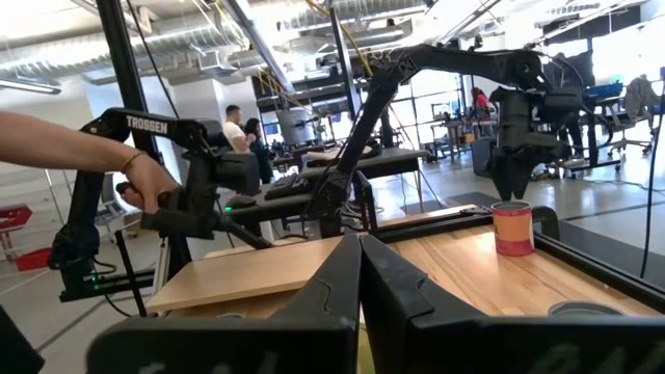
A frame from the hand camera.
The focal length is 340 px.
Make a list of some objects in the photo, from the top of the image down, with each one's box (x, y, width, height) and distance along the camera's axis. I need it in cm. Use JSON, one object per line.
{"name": "office chair", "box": [607, 78, 51, 78], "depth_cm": 386.9}
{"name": "black keyboard", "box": [265, 173, 42, 26], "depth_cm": 127.7}
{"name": "wooden board", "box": [174, 225, 486, 93], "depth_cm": 60.1}
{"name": "wooden board", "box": [147, 237, 194, 76], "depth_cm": 61.0}
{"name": "red plastic bin", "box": [16, 247, 35, 24], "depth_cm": 471.0}
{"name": "gray round lid", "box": [549, 301, 74, 15], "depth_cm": 33.9}

